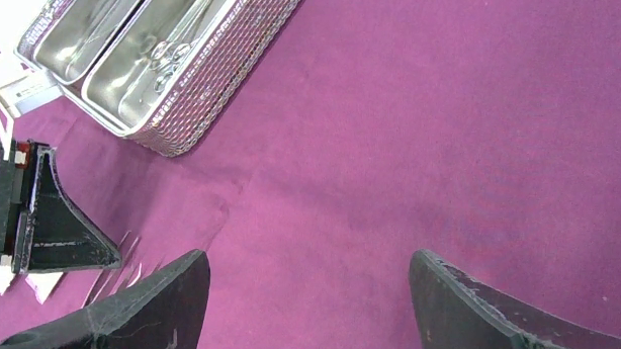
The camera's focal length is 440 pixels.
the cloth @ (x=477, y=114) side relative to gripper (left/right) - right
